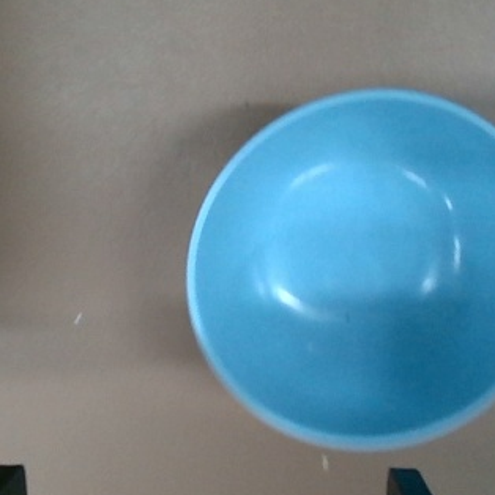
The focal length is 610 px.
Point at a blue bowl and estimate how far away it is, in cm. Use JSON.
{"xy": [374, 257], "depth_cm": 26.2}
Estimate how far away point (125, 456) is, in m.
0.298
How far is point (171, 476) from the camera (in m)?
0.301
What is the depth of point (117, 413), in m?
0.291
